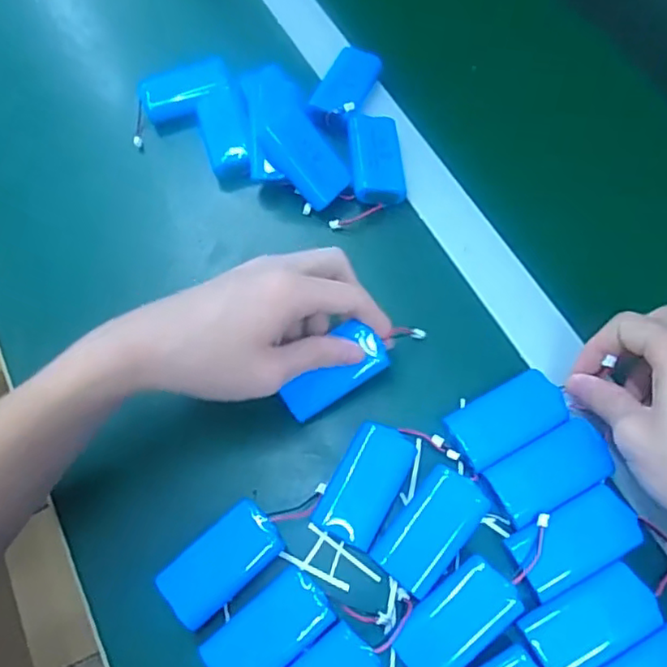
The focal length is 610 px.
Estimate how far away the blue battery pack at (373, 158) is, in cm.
44.4
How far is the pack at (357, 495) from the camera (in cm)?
35.9
